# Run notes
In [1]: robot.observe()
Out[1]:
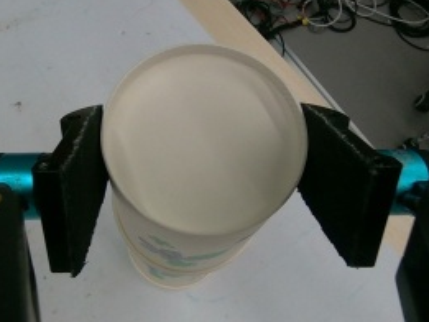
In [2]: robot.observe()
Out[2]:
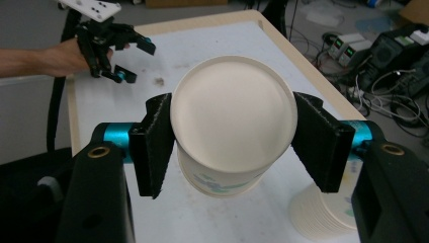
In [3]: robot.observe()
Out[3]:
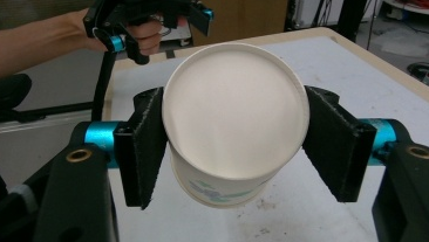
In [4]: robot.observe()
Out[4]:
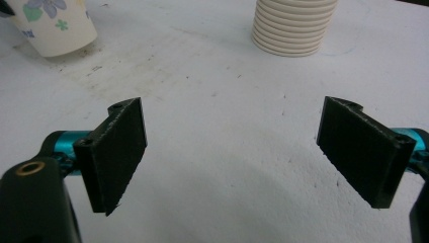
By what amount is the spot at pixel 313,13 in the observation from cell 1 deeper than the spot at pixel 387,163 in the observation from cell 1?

51.8 inches

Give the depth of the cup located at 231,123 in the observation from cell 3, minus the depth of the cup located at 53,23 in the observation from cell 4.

-3.1 inches

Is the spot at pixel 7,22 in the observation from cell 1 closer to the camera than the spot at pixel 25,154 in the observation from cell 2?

Yes

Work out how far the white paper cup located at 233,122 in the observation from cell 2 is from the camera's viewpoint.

3.8 inches

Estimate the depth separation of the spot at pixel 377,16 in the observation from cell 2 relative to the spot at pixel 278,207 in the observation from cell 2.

75.5 inches

